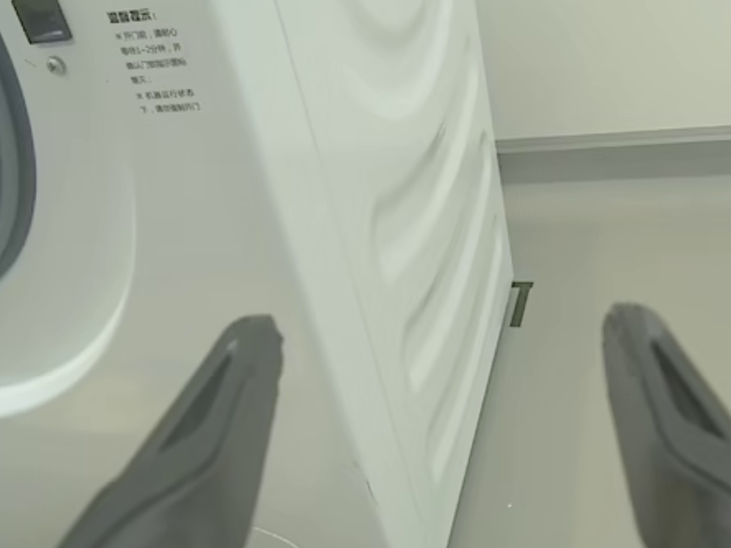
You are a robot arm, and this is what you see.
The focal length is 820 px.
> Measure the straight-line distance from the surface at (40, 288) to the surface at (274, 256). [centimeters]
Approximately 17.2 centimeters.
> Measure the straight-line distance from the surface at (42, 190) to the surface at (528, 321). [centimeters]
Approximately 54.6 centimeters.
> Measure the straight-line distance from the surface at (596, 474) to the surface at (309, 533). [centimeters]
Approximately 27.0 centimeters.
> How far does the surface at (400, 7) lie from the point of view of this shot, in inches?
Approximately 20.2 inches.
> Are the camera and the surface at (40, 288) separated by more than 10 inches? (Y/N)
Y.
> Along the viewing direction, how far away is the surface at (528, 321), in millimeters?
Approximately 861 millimeters.
